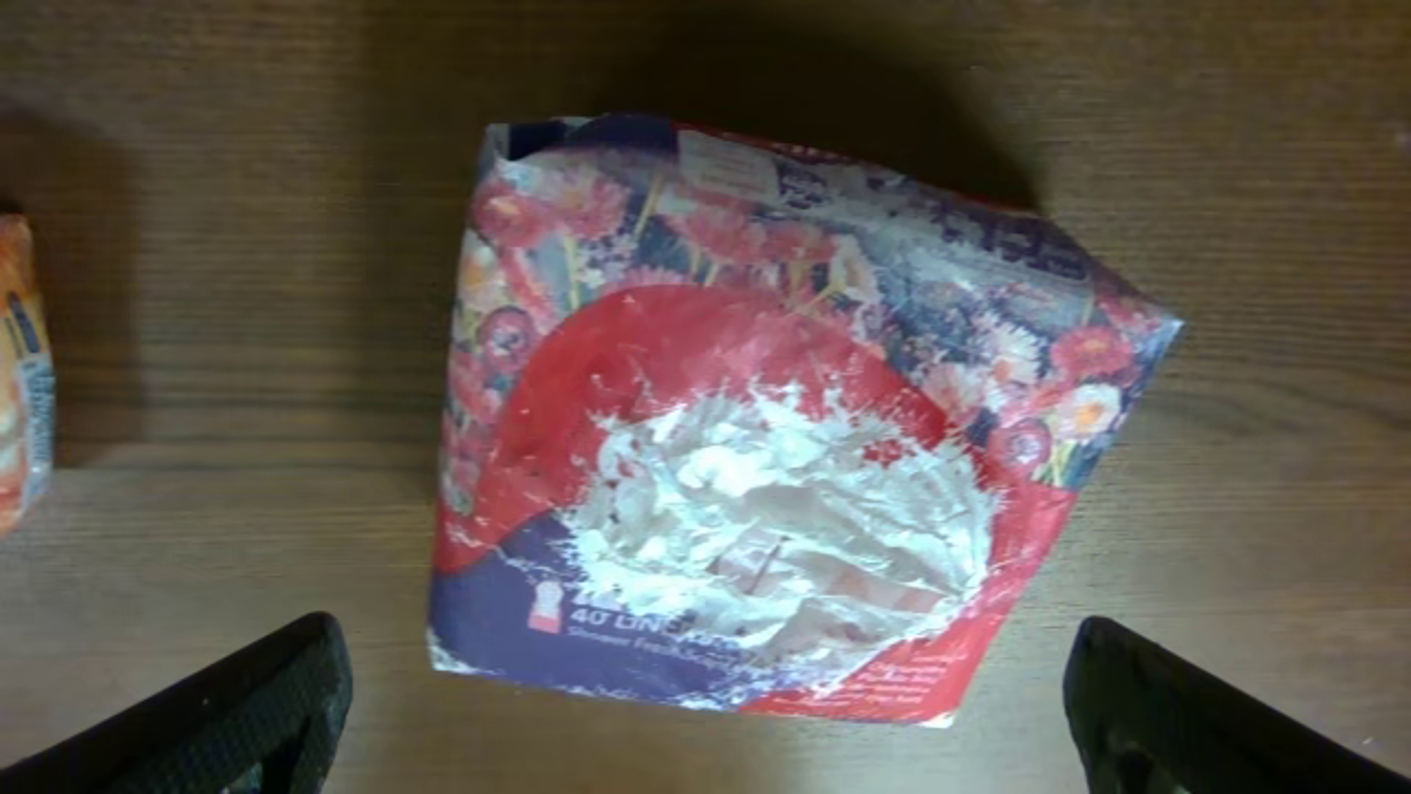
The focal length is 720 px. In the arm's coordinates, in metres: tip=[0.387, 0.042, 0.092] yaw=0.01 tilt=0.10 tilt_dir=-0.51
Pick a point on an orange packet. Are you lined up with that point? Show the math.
Orange packet: pixel (36, 398)
Going straight down, the gripper lands at: (679, 478)
Error right in the picture ≈ -0.146 m
Error up in the picture ≈ -0.002 m
Picture right, in the arm's axes = (cos(yaw), sin(yaw)) = (cos(0.01), sin(0.01)) = (1.000, 0.010)
Picture up, in the arm's axes = (-sin(yaw), cos(yaw)) = (-0.010, 1.000)
Move = error right × picture right + error up × picture up = -0.146 × (1.000, 0.010) + (-0.002) × (-0.010, 1.000) = (-0.146, -0.003) m
New position = tip + move = (0.387, 0.042) + (-0.146, -0.003) = (0.241, 0.039) m
Length of the move = √((-0.146)² + (-0.003)²) = 0.146 m
Lined up (within 0.02 m)? 0.146 ≥ 0.02, so no
